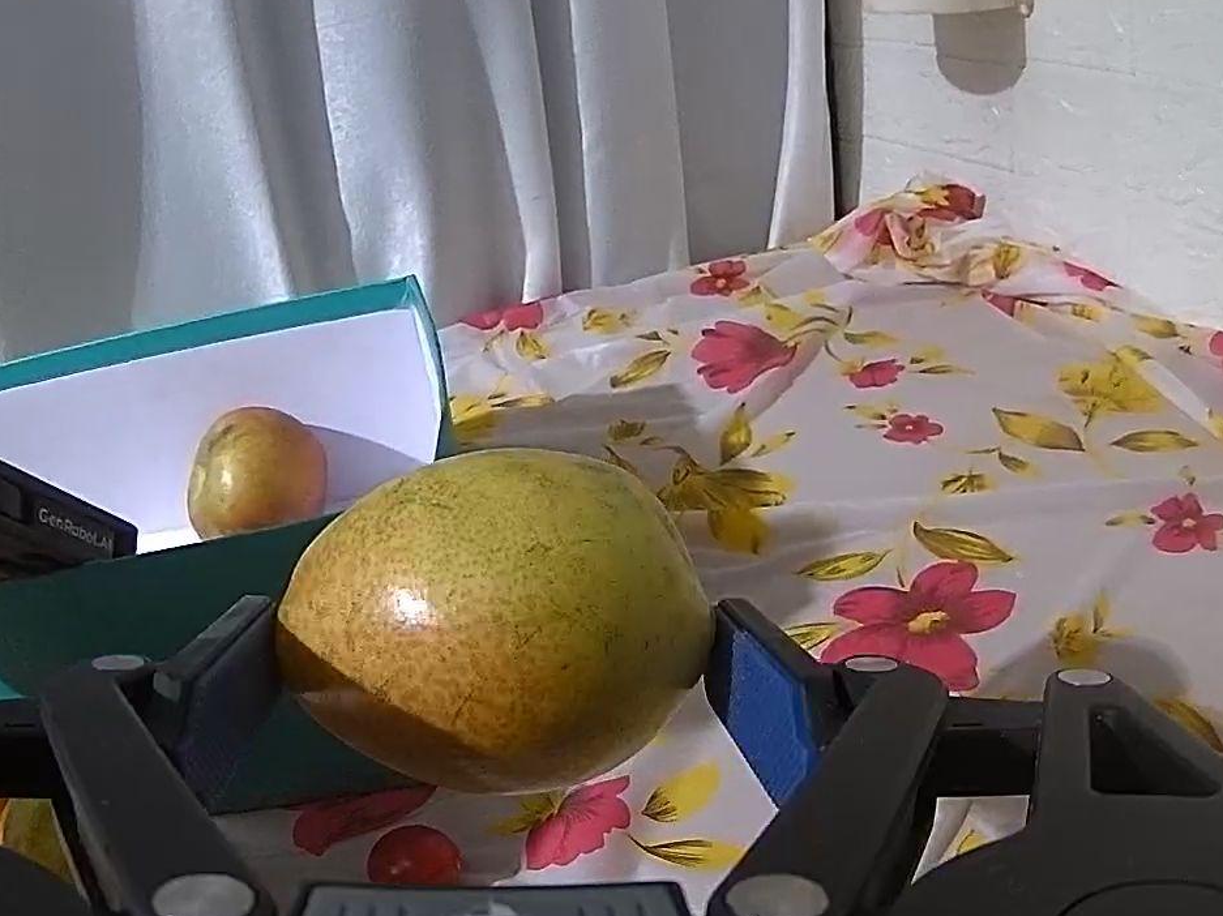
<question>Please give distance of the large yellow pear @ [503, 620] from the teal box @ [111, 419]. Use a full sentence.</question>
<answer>Between the large yellow pear @ [503, 620] and the teal box @ [111, 419], the distance is 39.4 centimeters.</answer>
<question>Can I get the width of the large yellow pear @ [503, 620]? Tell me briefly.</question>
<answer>Width-wise, the large yellow pear @ [503, 620] comes in at 5.4 centimeters.</answer>
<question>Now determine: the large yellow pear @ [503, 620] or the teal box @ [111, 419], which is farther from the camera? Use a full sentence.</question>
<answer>Seen from the camera, of the large yellow pear @ [503, 620] and the teal box @ [111, 419] the further one is the teal box.</answer>
